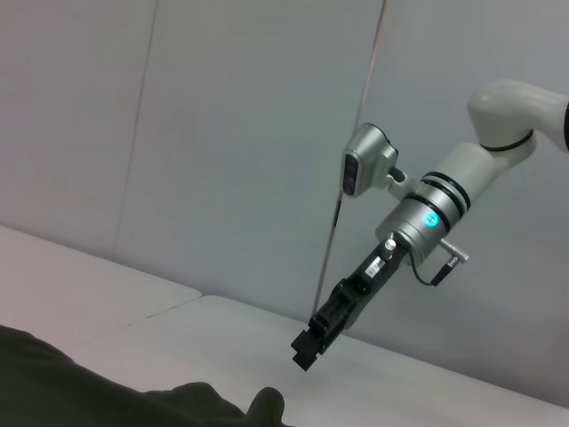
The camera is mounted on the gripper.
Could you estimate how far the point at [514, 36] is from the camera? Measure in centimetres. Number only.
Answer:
71.5
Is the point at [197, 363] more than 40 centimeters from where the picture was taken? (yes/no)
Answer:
yes
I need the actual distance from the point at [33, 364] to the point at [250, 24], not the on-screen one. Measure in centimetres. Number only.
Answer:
58.1
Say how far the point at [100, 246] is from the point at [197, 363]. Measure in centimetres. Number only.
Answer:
42.5
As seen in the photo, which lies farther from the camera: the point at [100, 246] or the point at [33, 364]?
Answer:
point at [100, 246]
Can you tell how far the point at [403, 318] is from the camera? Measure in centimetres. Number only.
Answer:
77.7
